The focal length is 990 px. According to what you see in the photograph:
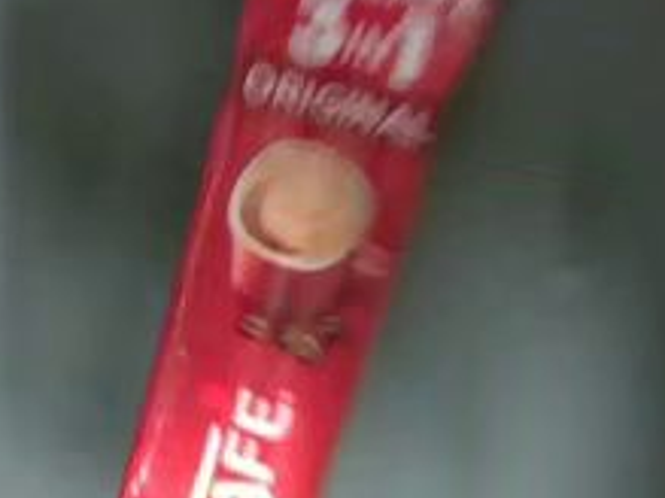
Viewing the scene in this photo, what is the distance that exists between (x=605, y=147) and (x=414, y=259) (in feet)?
0.114

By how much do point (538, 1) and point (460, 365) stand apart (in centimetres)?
5.7

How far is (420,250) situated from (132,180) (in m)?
0.046

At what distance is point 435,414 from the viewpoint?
162 millimetres

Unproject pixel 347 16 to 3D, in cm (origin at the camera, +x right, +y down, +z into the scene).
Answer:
(0.2, -3.2, 13.9)

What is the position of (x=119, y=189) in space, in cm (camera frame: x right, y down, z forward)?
(-3.2, -0.9, 14.7)

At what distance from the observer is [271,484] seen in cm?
14.3

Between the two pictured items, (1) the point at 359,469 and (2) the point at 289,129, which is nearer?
(2) the point at 289,129

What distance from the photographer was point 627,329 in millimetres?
165

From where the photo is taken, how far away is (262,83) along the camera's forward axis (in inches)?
5.47

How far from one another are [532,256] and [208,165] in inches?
2.13

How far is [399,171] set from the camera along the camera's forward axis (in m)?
0.144

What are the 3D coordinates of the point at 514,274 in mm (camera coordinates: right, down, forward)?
(29, 4, 160)

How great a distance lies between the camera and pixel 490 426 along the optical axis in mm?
164

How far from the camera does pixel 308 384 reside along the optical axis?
142mm

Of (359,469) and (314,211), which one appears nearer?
(314,211)

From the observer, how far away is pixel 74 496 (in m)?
0.152

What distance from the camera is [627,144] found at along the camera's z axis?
160mm

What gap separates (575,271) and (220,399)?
0.062 metres

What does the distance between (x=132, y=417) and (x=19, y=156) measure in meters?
0.044

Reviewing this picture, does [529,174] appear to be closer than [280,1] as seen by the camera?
No
